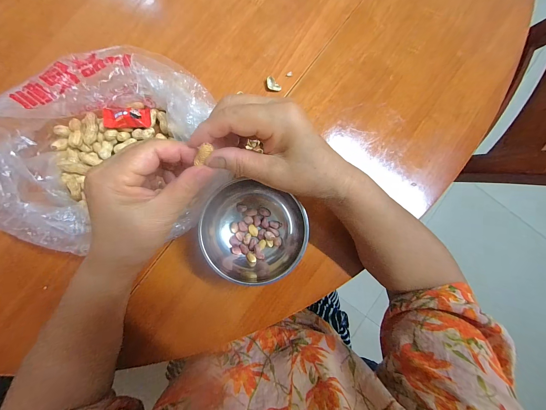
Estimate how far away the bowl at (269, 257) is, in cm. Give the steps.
Endpoints: (197, 230), (309, 230)
Real size ~ 13.4 cm
Apparent size = 309 - 197 = 112 px
Focal length ~ 240 px
Distance = focal length * real size / apparent size = 240 * 13.4 / 112 = 28.7 cm
